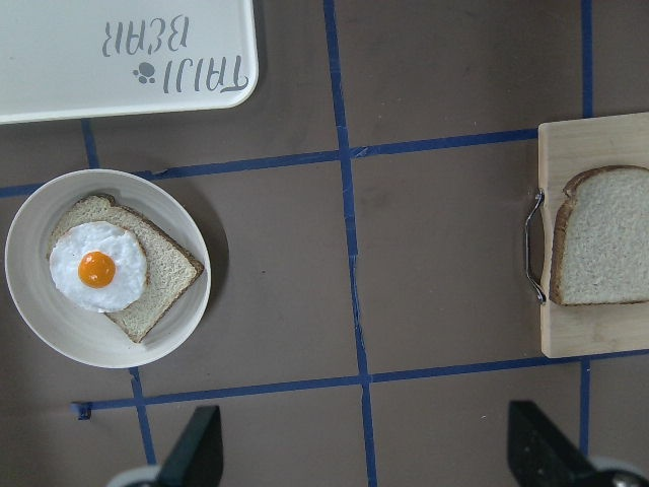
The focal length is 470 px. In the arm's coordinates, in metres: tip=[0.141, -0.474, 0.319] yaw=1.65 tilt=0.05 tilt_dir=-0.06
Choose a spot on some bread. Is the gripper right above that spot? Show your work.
Bread: at (600, 246)
Going straight down, the gripper lands at: (341, 257)
Offset right in the picture ≈ 0.251 m
Offset up in the picture ≈ 0.012 m
Picture right, in the arm's axes = (cos(yaw), sin(yaw)) = (cos(1.65), sin(1.65)) = (-0.079, 0.997)
Picture up, in the arm's axes = (-sin(yaw), cos(yaw)) = (-0.997, -0.079)
Move = offset right × picture right + offset up × picture up = 0.251 × (-0.079, 0.997) + 0.012 × (-0.997, -0.079) = (-0.032, 0.249) m
New position = tip + move = (0.141, -0.474) + (-0.032, 0.249) = (0.109, -0.225) m
Length of the move = √((-0.032)² + 0.249²) = 0.251 m
Lined up (within 0.02 m)? 0.251 ≥ 0.02, so no
